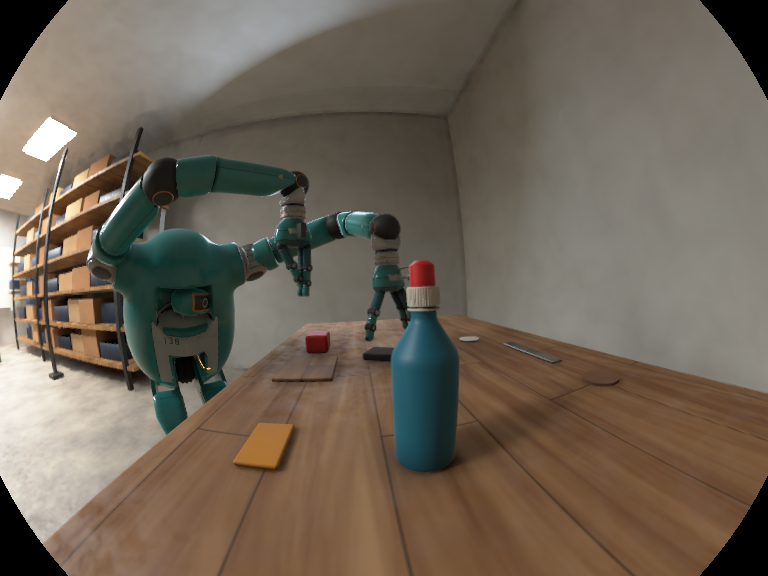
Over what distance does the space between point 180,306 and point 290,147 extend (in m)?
3.027

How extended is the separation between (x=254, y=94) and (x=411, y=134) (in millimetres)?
2085

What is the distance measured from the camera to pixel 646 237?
75.2 cm

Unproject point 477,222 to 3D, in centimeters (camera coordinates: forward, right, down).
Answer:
(263.8, 102.6, -71.9)

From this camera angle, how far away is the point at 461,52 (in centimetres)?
177.2

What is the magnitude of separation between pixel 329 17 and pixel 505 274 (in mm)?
2863

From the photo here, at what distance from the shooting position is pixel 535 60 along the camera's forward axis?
3.763 ft

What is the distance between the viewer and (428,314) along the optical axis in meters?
0.207

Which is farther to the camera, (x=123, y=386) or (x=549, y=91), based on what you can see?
(x=123, y=386)

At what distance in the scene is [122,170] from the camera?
5.442ft

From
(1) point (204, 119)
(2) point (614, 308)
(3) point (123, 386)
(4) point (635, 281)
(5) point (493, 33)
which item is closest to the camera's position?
(4) point (635, 281)

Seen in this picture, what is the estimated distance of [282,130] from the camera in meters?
2.792

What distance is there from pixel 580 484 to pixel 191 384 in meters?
3.046

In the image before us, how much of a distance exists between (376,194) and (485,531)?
10.185 feet

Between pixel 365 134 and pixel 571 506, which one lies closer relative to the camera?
pixel 571 506

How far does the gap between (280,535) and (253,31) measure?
296.2cm

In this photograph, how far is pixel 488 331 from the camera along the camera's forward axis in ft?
2.672

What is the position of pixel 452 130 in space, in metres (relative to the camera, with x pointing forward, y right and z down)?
(2.943, 0.924, -2.125)

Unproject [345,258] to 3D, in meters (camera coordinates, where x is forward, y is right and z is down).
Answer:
(2.900, -0.439, -0.336)

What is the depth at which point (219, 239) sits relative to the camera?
2.724 m

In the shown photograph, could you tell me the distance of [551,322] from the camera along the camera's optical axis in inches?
61.13

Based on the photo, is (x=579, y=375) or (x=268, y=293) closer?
(x=579, y=375)

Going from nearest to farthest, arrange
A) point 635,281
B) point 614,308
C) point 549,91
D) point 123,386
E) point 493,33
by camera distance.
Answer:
point 635,281, point 614,308, point 549,91, point 493,33, point 123,386
